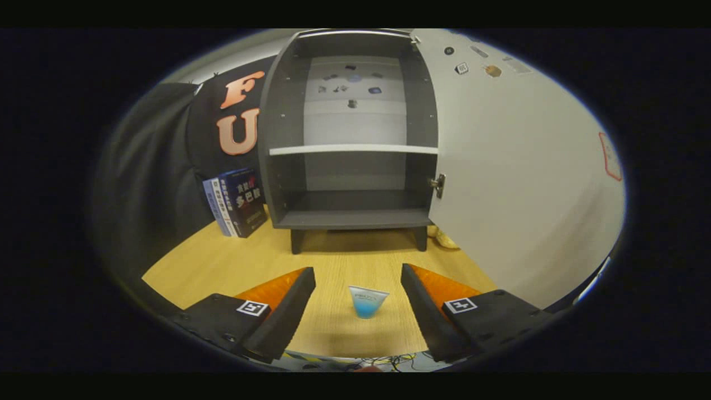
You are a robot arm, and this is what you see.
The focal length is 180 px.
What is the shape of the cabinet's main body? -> The main body of the cabinet is a rectangular box.
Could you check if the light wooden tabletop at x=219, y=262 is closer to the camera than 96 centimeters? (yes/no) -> yes
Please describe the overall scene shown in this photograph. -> A fisheye view shows a grey cabinet with its door open, standing on a light wooden surface with dark boxes or books to its left. Two black and orange gripper jaws extend from the bottom of the view, with a small container of blue contents on the surface between them. Dark fabric and large orange-pink letters appear in the background on the left.
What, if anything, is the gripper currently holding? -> Nothing; its jaws are open.
